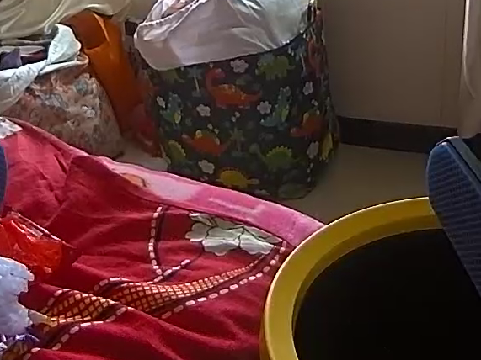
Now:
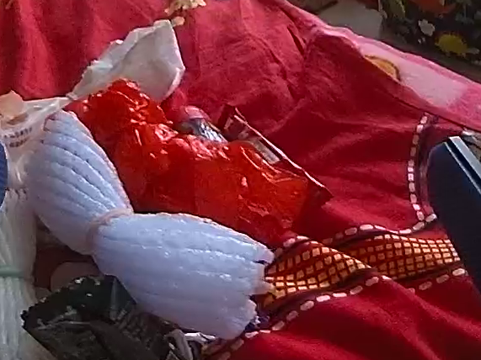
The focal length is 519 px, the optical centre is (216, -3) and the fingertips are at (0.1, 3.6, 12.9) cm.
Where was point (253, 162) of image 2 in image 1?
[20, 228]
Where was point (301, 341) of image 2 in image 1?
[73, 353]
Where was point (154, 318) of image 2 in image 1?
out of view
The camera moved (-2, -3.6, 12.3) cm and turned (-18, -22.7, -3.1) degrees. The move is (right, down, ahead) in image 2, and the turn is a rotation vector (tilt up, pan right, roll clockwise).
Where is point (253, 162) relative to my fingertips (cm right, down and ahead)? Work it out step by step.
Match in image 1: (20, 228)
Lens distortion: too large to triangulate
Estimated depth ~ 24.6 cm
Right of the camera ~ 1.8 cm
Down from the camera ~ 8.1 cm
Offset = (right, down, depth) - fingertips = (1.8, 8.1, 24.6) - (0.1, 3.6, 12.9) = (1.7, 4.5, 11.7) cm
Would the fingertips close on that exact spot? no
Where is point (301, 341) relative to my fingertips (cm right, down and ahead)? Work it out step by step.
Match in image 1: (73, 353)
Lens distortion: too large to triangulate
Estimated depth ~ 19.9 cm
Right of the camera ~ 4.0 cm
Down from the camera ~ 16.0 cm
Offset = (right, down, depth) - fingertips = (4.0, 16.0, 19.9) - (0.1, 3.6, 12.9) = (3.9, 12.4, 7.0) cm
Would the fingertips close on that exact spot? no
